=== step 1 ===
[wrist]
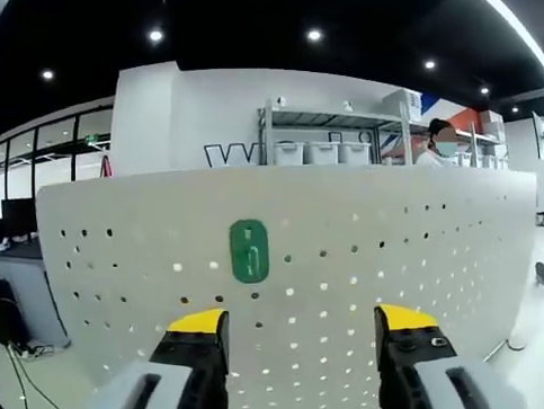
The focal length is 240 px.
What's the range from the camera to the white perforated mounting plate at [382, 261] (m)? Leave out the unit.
0.177

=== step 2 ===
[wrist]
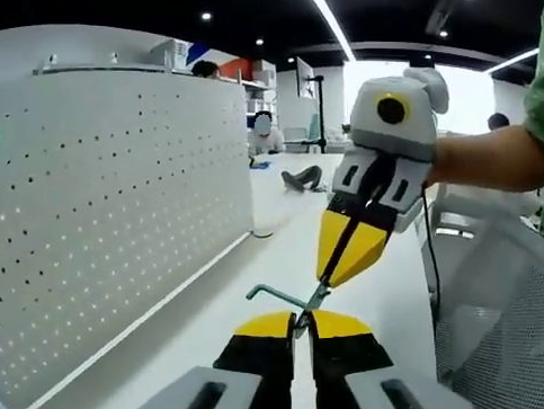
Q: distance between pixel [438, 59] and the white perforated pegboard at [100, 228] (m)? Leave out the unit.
6.181

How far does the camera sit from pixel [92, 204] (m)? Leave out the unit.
0.245

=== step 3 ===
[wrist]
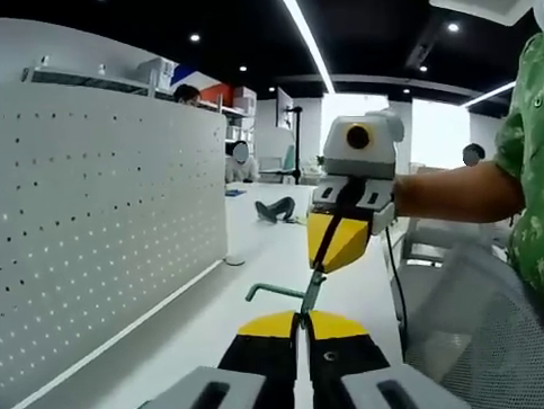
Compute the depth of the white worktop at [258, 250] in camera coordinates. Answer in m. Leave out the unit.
0.689

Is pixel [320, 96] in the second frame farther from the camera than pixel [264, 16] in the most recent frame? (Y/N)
N.

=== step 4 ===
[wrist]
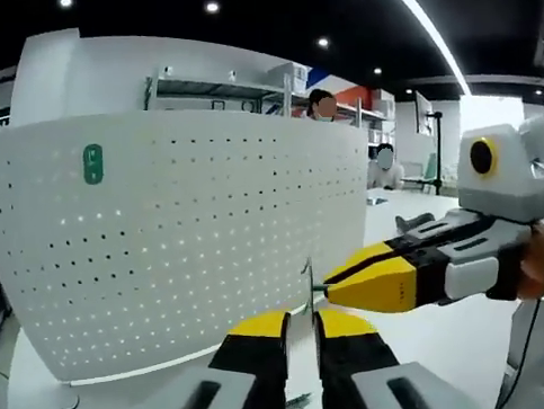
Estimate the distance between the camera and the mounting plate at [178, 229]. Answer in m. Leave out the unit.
0.292

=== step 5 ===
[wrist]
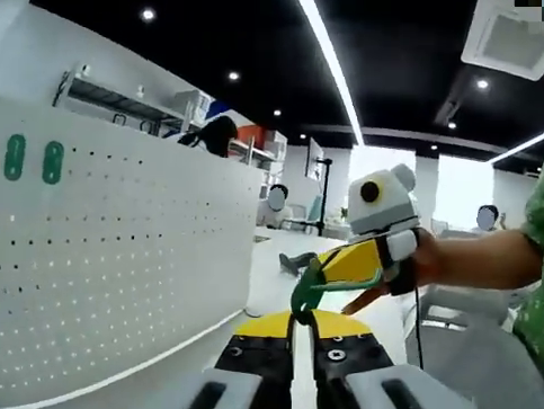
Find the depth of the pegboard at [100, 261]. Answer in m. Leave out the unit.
0.244

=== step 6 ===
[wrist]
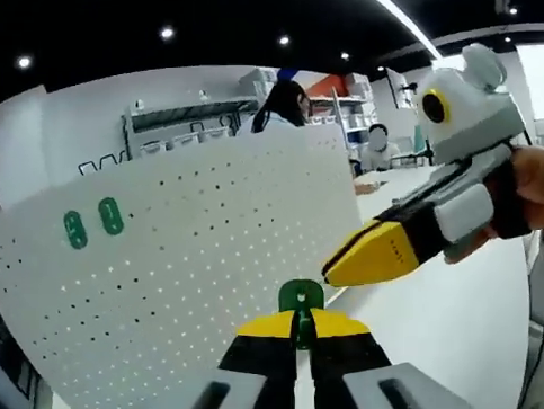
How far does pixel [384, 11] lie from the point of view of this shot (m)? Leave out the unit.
2.419

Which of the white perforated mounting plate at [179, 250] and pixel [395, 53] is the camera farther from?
pixel [395, 53]

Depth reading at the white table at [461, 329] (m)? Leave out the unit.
0.261

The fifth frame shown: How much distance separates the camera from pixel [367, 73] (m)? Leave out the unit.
2.807

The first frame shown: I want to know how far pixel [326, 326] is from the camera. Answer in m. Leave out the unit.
0.173

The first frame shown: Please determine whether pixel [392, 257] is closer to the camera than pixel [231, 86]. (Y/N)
Y.

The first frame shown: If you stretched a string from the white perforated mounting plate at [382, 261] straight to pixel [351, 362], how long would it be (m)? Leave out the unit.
0.105

